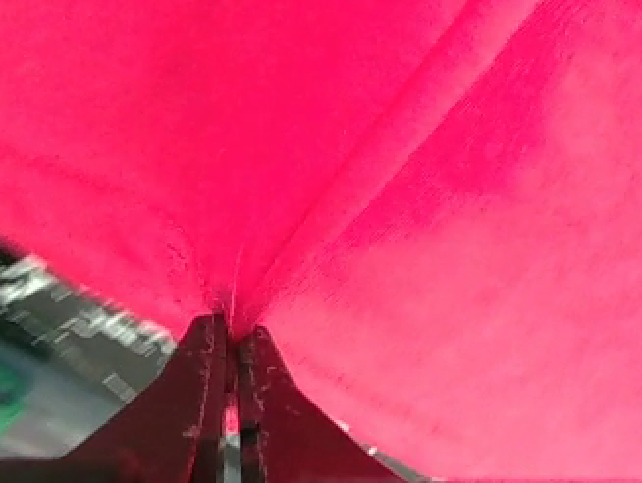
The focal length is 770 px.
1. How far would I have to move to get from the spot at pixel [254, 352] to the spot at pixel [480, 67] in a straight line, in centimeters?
It comes to 6.6 cm.
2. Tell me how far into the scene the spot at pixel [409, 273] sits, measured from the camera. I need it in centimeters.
It's roughly 17.3 cm from the lens.
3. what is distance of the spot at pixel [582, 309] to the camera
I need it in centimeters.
It's about 17.2 cm away.
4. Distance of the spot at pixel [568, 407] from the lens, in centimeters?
Its depth is about 19.2 cm.
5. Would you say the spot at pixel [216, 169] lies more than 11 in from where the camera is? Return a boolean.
False
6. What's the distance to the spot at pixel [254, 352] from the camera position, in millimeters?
Close to 120 mm.
